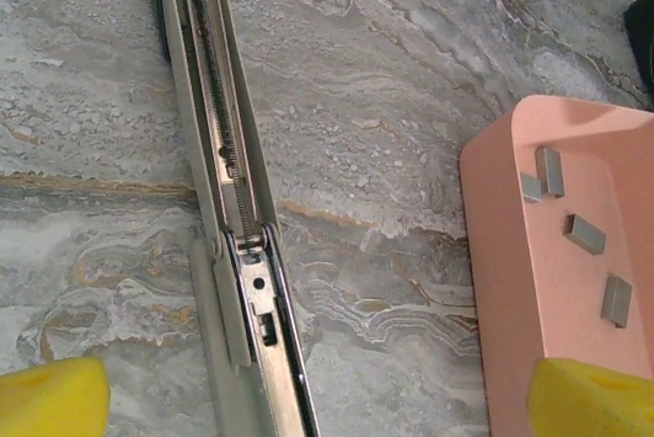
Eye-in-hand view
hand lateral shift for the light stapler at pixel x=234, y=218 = Left by 0.03m.
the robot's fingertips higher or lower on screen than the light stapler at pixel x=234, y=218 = Lower.
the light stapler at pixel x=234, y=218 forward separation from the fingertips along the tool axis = 0.08m.
